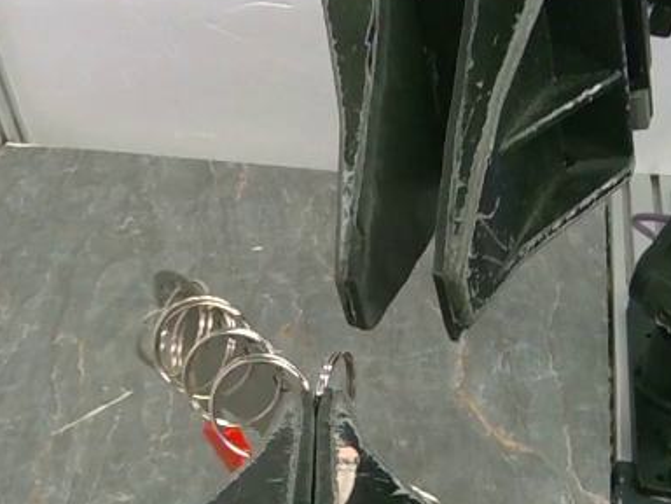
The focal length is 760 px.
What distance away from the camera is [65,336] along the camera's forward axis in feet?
2.14

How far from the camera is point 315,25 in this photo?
2.607 feet

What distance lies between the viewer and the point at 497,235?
0.15 metres

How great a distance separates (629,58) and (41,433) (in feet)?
1.70

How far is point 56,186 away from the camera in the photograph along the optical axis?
84.9cm

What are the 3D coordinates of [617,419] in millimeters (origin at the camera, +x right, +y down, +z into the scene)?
(211, 125, 558)

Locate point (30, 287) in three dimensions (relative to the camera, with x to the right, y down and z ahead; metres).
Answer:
(-0.288, 0.034, 0.708)

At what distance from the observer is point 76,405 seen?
0.59 m

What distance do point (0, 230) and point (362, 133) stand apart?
722 mm

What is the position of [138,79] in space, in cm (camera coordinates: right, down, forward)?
(-22.7, -19.7, 88.6)

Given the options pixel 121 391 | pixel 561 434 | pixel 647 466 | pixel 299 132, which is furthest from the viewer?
pixel 299 132

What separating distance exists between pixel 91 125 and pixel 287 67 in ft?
0.90

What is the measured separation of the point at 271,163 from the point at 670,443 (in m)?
0.55

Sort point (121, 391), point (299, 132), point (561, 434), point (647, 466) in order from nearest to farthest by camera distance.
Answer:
point (647, 466)
point (561, 434)
point (121, 391)
point (299, 132)

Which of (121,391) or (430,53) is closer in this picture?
(430,53)

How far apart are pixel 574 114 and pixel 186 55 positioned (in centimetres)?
73.0

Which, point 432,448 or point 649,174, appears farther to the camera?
point 649,174

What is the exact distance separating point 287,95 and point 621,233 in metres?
0.38

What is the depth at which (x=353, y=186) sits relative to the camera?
0.15m

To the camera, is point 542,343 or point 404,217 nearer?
point 404,217

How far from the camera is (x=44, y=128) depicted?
0.96 metres

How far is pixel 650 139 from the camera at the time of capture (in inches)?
30.85

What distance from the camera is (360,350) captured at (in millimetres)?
625
